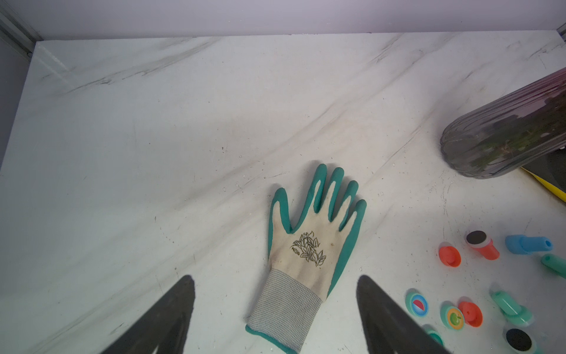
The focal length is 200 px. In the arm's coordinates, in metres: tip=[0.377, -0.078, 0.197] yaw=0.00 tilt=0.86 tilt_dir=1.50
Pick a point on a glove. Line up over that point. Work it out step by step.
Glove: pixel (305, 245)
Spot straight below the gripper: (268, 271)
Error right in the picture: about 0.050 m
Error up in the picture: about 0.029 m
Picture right, in the arm's axes = (cos(yaw), sin(yaw)) = (cos(0.00), sin(0.00)) = (1.000, 0.000)
Picture up, in the arm's axes = (-sin(yaw), cos(yaw)) = (0.000, 1.000)
Move = error right * picture right + error up * picture up = 0.050 * (1.000, 0.000) + 0.029 * (0.000, 1.000) = (0.050, 0.029) m
Target = tip + move = (0.377, -0.078) + (0.050, 0.029) = (0.427, -0.049) m
Length of the move = sqrt(0.050^2 + 0.029^2) = 0.058 m
Lined up to begin with (within 0.02 m)? 0.058 >= 0.02, so no
